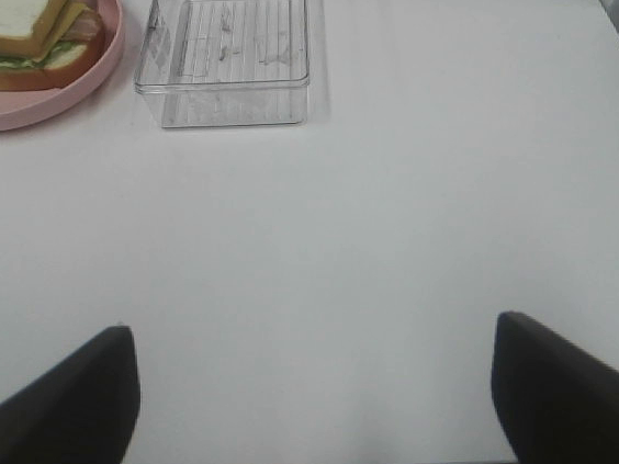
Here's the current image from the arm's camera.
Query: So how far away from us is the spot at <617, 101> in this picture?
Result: 44.2 cm
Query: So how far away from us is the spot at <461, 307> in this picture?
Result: 35.1 cm
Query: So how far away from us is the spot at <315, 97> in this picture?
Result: 45.9 cm
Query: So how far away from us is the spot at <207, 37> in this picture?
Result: 51.1 cm
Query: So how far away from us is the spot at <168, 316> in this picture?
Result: 35.4 cm
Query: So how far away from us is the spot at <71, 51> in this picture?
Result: 46.5 cm
